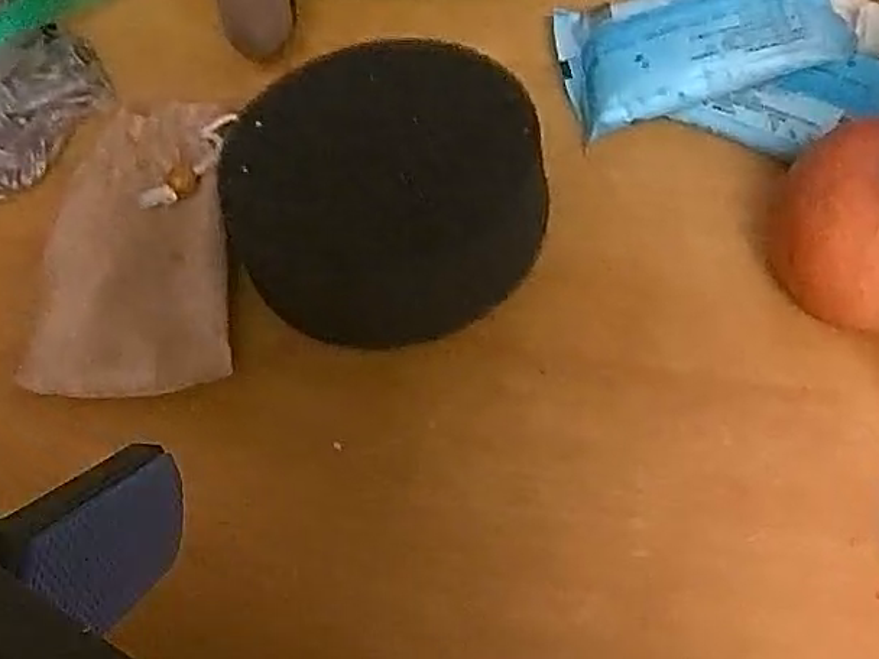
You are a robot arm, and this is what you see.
(1) Hauling the black sponge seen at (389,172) over to the apple, which side of the black sponge is the leading side, left or right?
(A) right
(B) left
Solution: A
(2) To slide the black sponge away from the apple, which way do I push it, right or left, from the camera's view?
(A) right
(B) left
Solution: B
